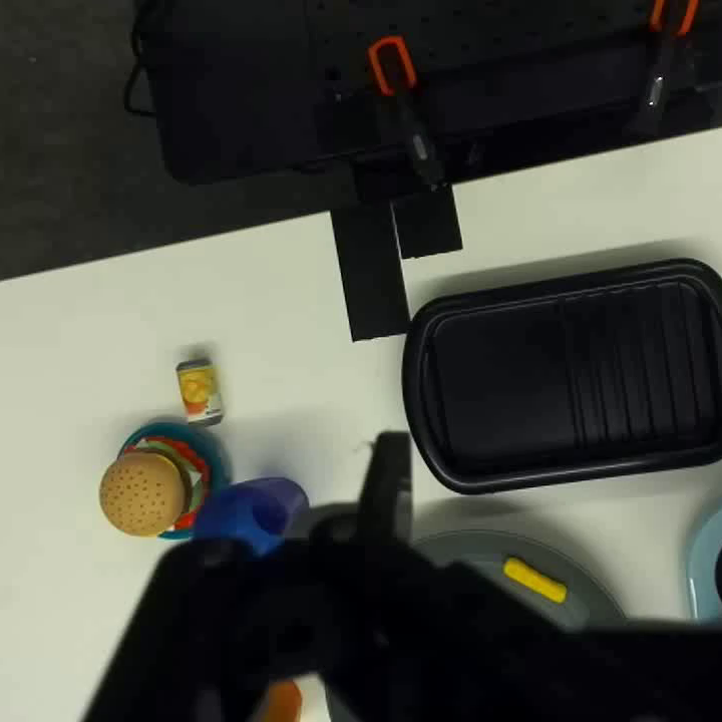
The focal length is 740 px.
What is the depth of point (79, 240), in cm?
148.3
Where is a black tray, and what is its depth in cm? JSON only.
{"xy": [579, 372], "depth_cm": 57.2}
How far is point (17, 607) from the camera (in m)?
0.664
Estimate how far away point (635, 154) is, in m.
0.555
